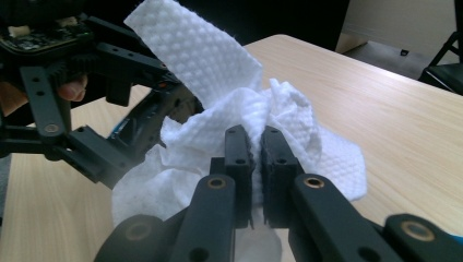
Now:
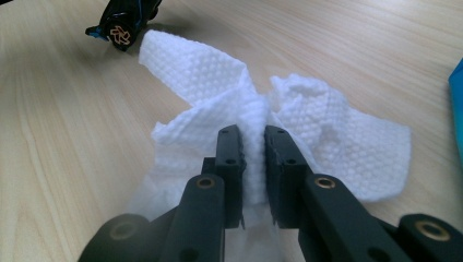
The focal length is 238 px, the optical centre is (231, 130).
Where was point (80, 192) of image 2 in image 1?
out of view
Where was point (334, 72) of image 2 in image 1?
hidden
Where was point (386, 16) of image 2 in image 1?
[379, 184]
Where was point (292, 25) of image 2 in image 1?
hidden
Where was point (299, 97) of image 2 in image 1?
moved
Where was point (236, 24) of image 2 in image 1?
hidden
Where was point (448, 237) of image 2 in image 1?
on the gripper
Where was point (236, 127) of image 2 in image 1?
moved
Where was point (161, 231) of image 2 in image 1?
on the gripper
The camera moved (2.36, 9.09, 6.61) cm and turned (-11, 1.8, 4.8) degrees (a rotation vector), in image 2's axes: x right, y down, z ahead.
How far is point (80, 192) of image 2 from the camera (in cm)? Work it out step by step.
Same point in image 1: out of view, so can't triangulate
Depth ≈ 13.5 cm
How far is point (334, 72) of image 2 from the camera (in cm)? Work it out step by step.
Same point in image 1: hidden, so can't triangulate
Depth ≈ 16.7 cm
